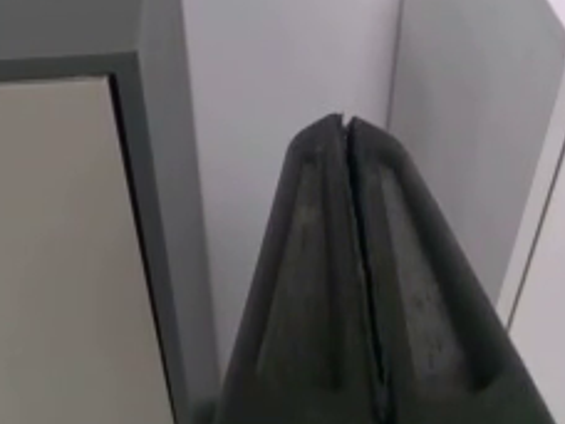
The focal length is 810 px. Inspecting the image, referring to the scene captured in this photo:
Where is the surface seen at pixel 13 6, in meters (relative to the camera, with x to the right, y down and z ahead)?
(-0.114, -0.087, 0.339)

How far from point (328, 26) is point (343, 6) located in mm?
19

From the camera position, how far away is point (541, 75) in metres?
0.330

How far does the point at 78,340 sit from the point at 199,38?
0.266 metres

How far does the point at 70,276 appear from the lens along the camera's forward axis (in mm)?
355

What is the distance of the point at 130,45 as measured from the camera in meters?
0.316

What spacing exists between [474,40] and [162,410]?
25.5 cm

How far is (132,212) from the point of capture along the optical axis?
33.3 centimetres

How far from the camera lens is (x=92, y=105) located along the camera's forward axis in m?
0.295

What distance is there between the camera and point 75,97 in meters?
0.292

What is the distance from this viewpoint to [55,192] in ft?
1.051

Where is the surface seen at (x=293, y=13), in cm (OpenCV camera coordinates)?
(0.7, -14.0, 56.6)

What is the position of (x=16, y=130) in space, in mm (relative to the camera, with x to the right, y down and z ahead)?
(-99, -30, 299)

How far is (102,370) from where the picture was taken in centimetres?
40.8

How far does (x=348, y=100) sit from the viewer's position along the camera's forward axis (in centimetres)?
62.6
